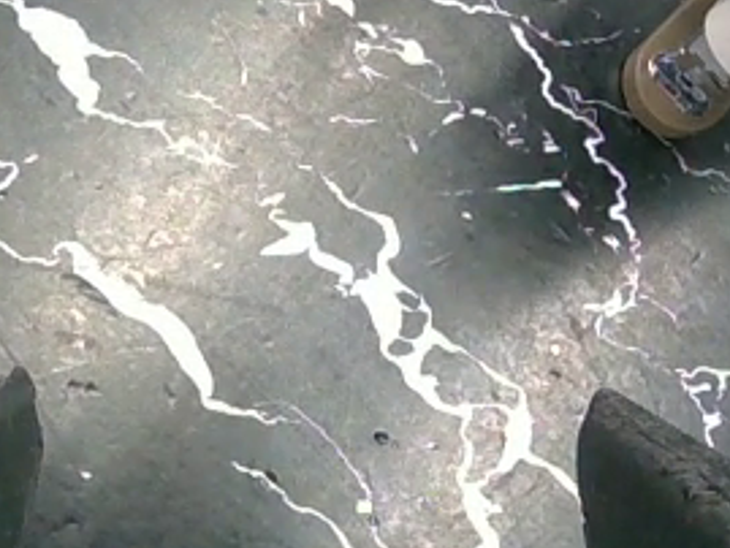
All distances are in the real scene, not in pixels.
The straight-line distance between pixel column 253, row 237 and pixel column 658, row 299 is 10 centimeters.
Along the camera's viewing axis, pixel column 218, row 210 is 25 centimeters out.
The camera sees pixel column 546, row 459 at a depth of 26 centimeters.
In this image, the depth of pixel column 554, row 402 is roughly 26 centimeters.
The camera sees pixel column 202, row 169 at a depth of 25 centimeters.
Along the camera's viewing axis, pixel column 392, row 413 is 25 centimeters out.
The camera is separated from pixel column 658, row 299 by 27 centimeters.
